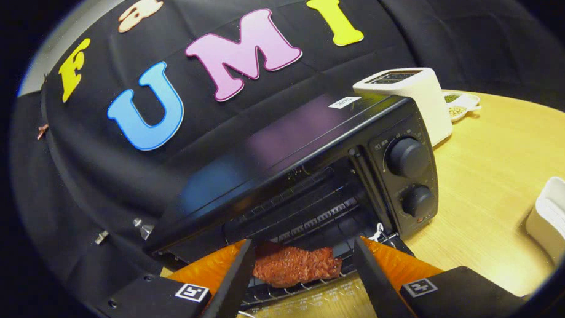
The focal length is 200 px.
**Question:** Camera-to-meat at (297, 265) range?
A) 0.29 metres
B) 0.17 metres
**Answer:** B

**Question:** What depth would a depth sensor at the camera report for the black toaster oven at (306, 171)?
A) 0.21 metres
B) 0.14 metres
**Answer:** B

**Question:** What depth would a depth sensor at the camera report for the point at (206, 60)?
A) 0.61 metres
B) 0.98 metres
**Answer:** A

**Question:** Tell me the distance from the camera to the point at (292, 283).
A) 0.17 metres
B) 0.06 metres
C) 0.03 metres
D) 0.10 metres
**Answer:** A

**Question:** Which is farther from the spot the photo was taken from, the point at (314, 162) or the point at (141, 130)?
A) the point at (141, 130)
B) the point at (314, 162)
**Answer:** A

